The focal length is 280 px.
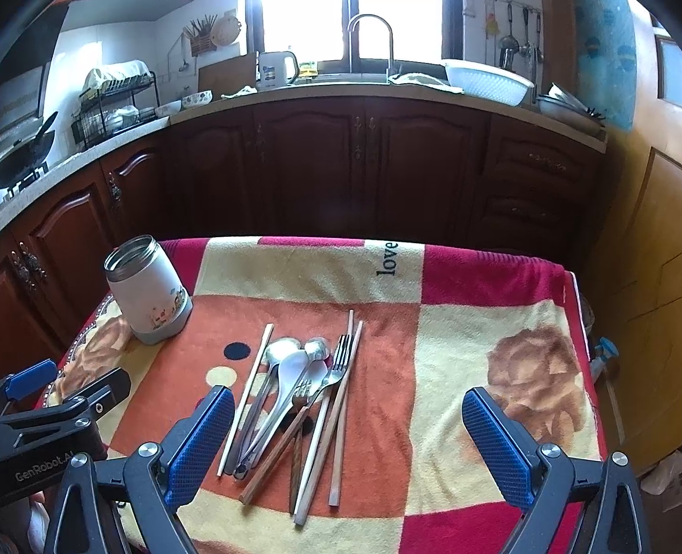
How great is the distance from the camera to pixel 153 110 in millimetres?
1092

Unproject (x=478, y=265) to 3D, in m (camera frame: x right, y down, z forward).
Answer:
(0.195, -0.021, 0.371)

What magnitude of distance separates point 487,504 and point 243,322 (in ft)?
1.174

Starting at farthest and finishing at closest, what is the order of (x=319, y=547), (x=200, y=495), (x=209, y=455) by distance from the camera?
(x=200, y=495)
(x=319, y=547)
(x=209, y=455)

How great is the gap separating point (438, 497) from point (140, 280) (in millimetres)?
401

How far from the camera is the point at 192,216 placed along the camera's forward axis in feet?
3.962

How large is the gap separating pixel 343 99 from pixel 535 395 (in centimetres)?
94.4

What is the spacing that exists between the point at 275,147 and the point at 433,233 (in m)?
0.685

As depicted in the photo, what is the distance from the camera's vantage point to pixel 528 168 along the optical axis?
786 millimetres

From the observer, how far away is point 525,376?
273 mm

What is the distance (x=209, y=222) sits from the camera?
4.003ft

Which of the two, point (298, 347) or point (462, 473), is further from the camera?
point (298, 347)

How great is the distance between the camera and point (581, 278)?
2.739 ft

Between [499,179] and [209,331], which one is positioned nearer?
[209,331]

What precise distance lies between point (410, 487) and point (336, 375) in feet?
0.461

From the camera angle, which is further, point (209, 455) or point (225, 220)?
point (225, 220)

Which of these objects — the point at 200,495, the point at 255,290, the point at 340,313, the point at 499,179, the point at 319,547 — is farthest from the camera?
the point at 499,179

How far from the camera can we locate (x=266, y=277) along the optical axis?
401 millimetres

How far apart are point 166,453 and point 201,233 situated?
1387mm

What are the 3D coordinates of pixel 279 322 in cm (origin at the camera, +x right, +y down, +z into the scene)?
(-8.0, 5.9, 36.0)

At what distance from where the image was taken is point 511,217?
0.923 meters

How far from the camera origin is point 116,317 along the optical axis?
38.2 cm

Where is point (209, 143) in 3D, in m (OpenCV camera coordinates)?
(-0.525, -0.555, 0.973)
